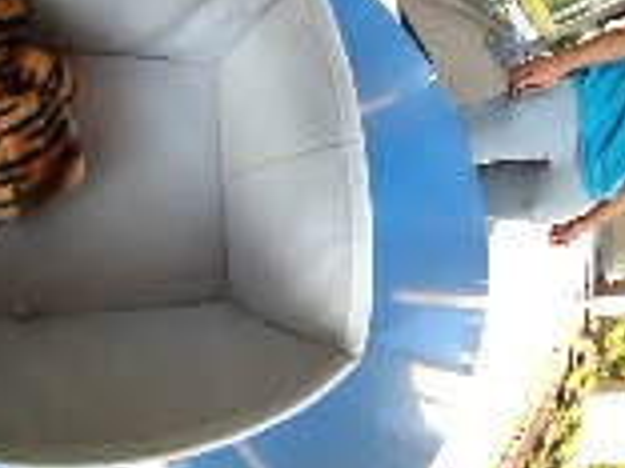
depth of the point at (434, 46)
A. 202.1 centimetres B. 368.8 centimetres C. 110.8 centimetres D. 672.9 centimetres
A

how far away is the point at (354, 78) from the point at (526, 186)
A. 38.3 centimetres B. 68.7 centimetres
B

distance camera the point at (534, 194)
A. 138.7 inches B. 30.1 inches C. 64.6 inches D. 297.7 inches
B

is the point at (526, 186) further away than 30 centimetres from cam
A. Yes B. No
A

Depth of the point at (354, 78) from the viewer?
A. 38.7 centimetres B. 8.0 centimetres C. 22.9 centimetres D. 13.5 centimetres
A

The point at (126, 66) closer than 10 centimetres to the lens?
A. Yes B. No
B

